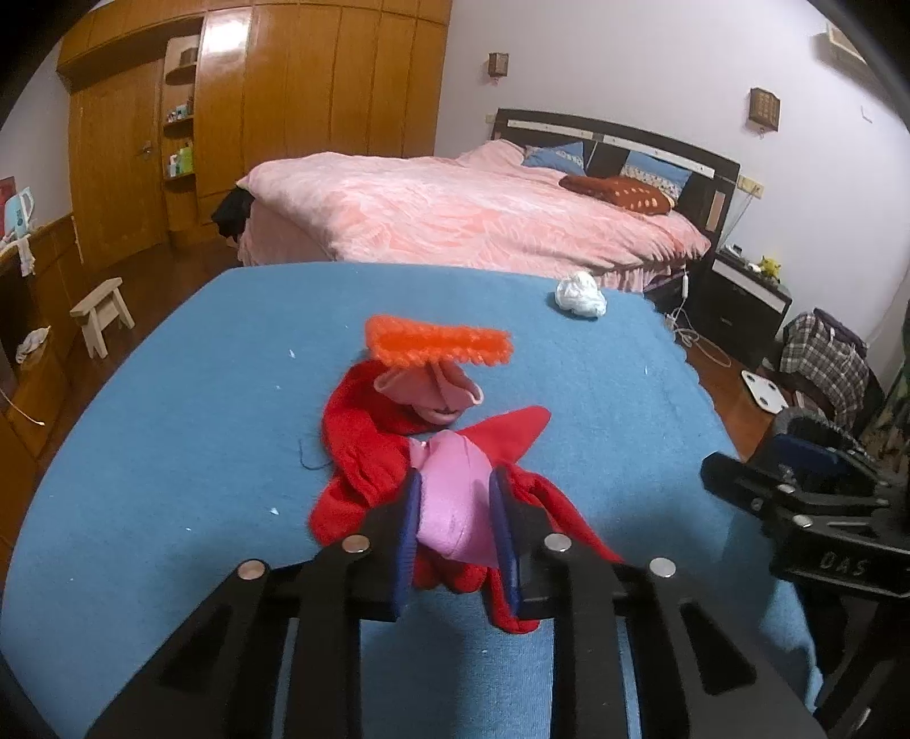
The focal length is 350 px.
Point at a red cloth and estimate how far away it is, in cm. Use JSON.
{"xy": [364, 455], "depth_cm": 15.8}
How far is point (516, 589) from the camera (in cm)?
6.5
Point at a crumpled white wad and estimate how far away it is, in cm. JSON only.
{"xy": [579, 296], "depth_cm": 33.8}
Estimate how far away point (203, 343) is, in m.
0.259
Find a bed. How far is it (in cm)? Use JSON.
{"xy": [455, 210], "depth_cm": 59.8}
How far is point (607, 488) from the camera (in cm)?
19.0
